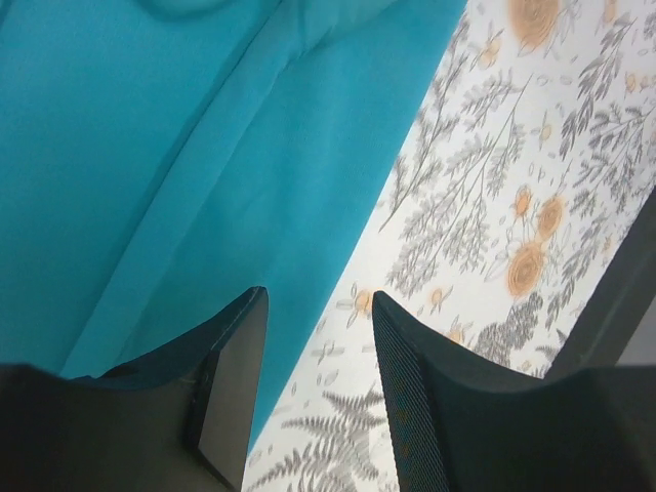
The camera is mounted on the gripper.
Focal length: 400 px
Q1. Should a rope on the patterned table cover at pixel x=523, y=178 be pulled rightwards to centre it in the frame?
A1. No

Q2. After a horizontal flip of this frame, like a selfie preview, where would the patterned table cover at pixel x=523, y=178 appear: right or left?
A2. Left

